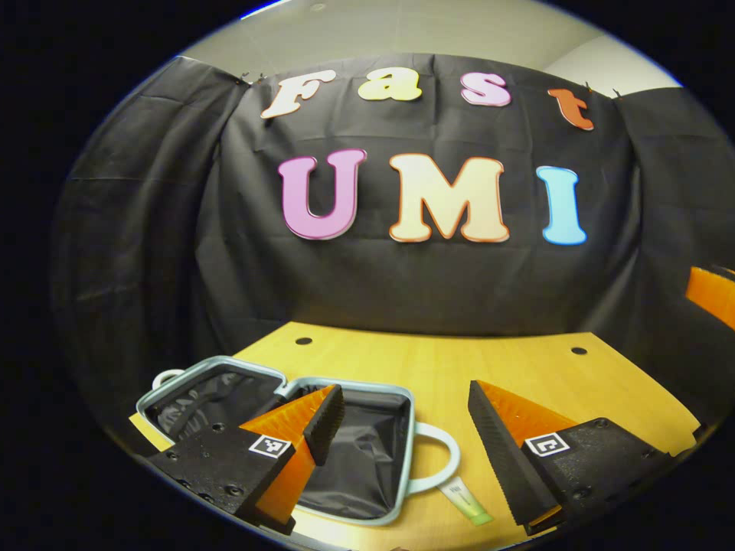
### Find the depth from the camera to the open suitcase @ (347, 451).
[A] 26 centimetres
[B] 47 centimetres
[A]

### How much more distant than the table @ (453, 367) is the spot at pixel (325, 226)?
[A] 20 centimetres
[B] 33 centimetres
[A]

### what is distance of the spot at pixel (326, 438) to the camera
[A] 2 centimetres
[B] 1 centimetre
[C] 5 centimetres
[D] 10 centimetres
[D]

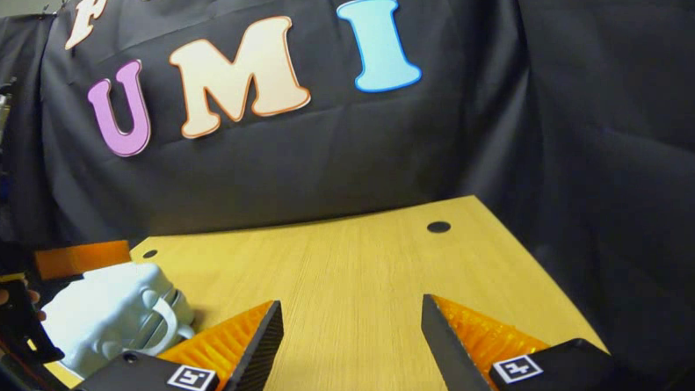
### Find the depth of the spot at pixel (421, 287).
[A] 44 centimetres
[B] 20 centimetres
[A]

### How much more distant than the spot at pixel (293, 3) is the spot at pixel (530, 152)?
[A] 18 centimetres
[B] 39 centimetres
[A]

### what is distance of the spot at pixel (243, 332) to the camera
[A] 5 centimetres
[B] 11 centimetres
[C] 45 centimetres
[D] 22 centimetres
[B]

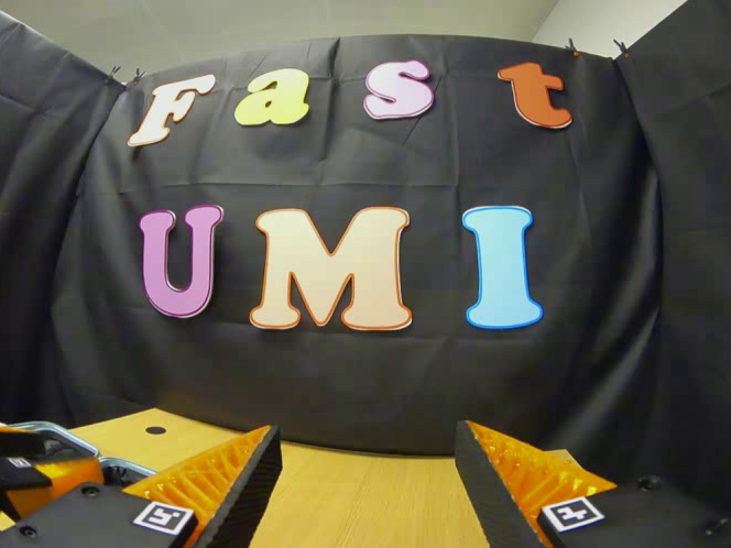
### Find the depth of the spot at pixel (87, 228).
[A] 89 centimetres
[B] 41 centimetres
[A]

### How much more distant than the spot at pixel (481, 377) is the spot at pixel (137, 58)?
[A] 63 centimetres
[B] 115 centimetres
[B]

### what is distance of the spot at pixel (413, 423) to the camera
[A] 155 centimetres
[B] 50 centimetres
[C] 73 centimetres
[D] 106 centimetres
[C]

